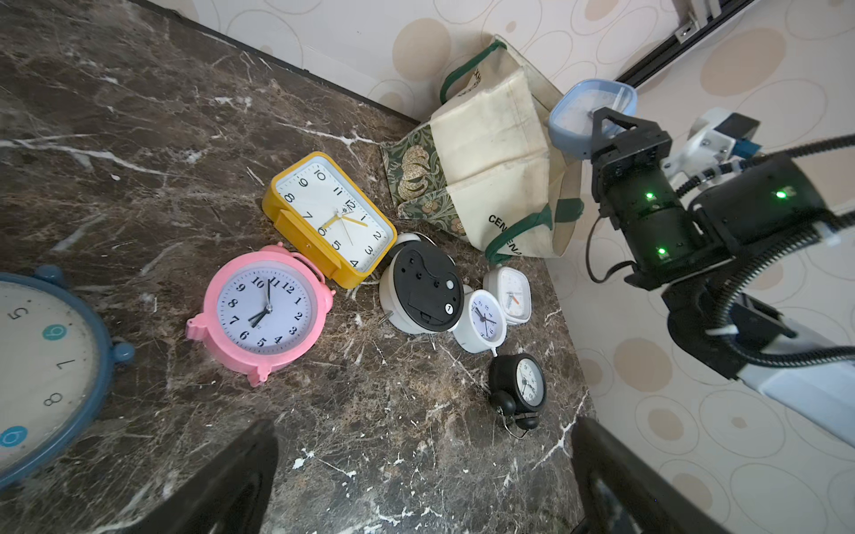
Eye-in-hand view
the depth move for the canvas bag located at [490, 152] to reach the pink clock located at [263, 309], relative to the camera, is closer
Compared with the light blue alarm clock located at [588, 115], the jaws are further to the left in the image.
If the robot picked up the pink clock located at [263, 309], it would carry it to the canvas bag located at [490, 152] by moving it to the right in the frame.
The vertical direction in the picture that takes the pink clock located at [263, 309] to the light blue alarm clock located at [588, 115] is up.
